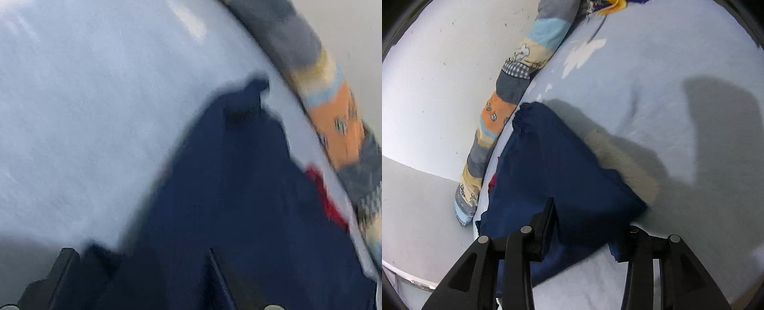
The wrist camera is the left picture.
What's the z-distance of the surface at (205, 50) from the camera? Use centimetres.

35.9

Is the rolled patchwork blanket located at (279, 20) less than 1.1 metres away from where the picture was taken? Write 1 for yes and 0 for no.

1

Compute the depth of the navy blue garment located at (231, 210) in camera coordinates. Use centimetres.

20.8

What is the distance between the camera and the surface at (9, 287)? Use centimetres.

9.1

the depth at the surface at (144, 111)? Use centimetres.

20.7

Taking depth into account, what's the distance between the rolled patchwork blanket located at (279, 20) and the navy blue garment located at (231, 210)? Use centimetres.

49.0

